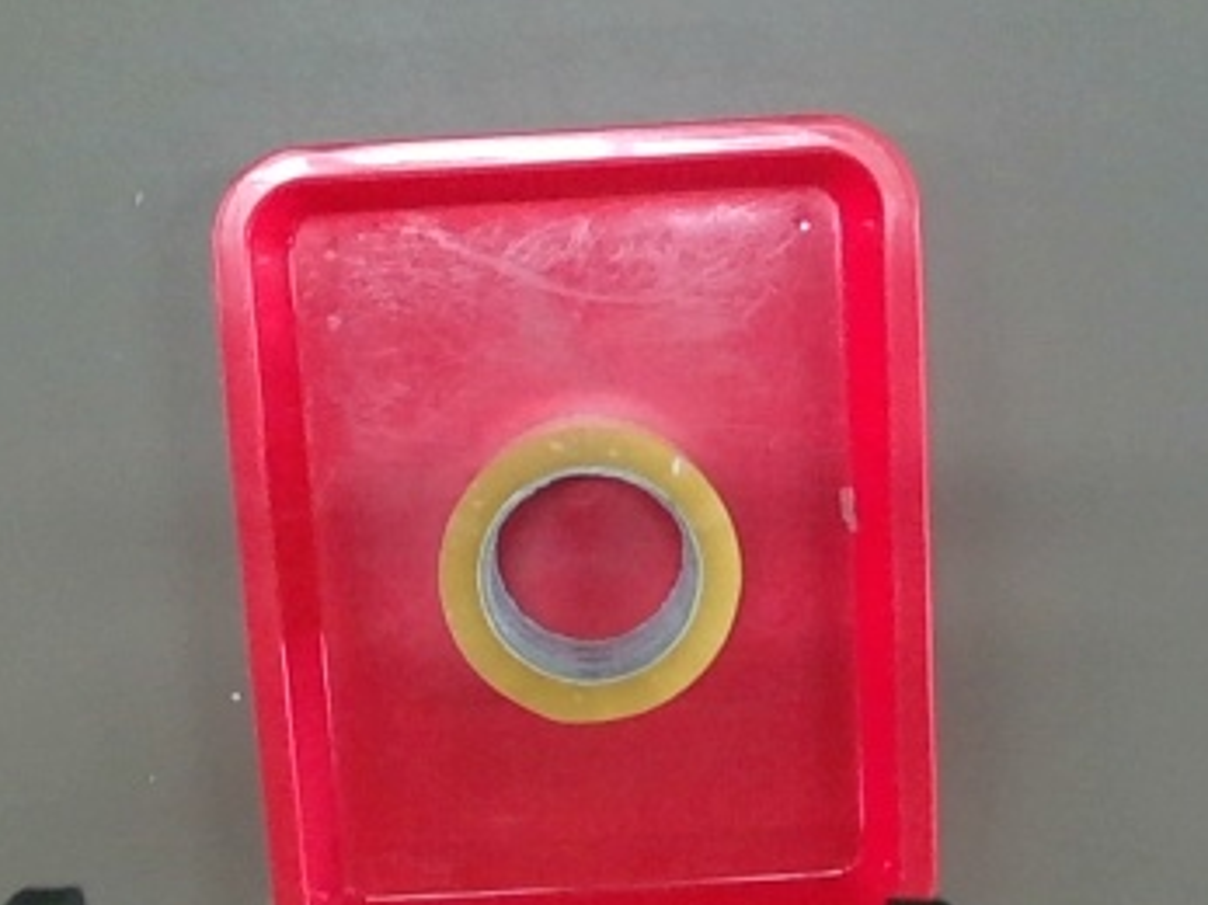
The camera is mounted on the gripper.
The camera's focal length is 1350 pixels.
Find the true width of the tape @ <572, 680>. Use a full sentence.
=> The real-world width of the tape @ <572, 680> is close to 11.2 cm.
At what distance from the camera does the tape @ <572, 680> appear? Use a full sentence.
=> Relative to the camera, the tape @ <572, 680> sits at a depth of 50.8 cm.
